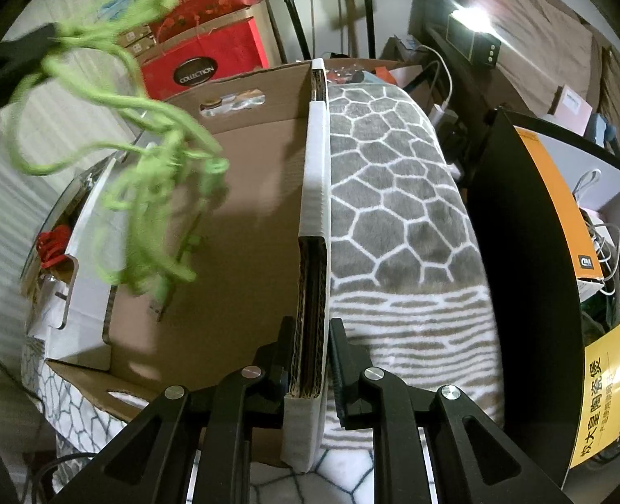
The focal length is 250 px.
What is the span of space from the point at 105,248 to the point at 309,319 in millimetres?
179

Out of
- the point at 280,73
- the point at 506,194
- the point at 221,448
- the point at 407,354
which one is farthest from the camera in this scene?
the point at 280,73

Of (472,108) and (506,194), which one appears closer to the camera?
(506,194)

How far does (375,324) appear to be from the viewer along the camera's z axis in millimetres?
133

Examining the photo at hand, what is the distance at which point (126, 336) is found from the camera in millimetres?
146

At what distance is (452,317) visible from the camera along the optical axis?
0.126 metres

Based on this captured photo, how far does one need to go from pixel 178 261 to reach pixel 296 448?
14.6 centimetres

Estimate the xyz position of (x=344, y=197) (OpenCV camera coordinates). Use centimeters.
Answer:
(2.4, -3.8, 17.4)

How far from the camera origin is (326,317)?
93 mm

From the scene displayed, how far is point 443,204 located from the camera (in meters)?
0.160

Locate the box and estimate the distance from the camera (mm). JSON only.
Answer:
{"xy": [243, 232], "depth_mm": 166}

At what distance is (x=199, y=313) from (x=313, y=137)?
123mm

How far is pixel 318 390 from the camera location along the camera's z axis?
74 millimetres

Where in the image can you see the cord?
(152, 199)

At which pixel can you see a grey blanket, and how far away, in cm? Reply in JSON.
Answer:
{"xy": [399, 217], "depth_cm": 16.1}

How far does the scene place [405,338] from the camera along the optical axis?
126mm

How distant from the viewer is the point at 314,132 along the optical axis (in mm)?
115

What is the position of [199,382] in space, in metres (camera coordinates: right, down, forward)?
(-0.067, 0.078, 0.126)

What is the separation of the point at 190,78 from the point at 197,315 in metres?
0.602

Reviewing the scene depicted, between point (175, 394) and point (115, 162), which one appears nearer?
point (175, 394)

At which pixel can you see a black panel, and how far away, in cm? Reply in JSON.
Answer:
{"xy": [522, 240], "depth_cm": 12.3}

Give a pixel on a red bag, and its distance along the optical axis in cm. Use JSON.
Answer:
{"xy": [202, 65], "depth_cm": 43.1}
